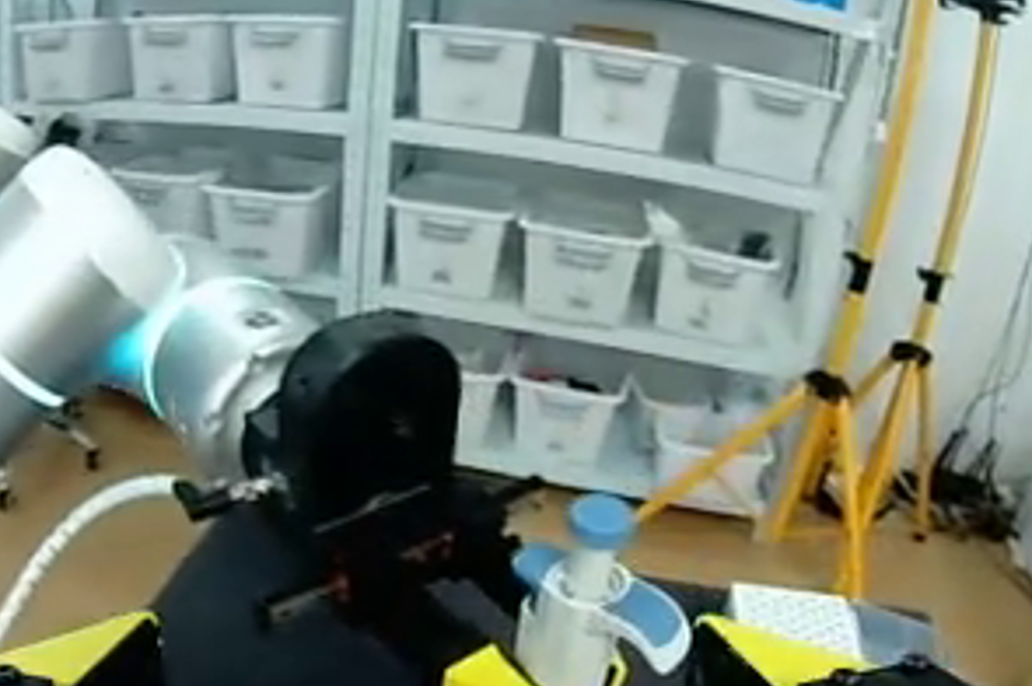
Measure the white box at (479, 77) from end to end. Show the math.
Physical span ≈ 25.2 cm
Edge pixels: (417, 72), (529, 81)
Span in pixels = √((529 - 417)² + (81 - 72)²) = 112 px
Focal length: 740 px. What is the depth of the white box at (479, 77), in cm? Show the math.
Distance from the camera = focal length × physical span / span in pixels = 740 × 25.2 / 112 = 166.5 cm
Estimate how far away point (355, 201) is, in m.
1.75
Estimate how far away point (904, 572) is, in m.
1.77
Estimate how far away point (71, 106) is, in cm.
179.1
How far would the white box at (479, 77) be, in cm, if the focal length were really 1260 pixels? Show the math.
Distance from the camera = focal length × physical span / span in pixels = 1260 × 25.2 / 112 = 283.5 cm
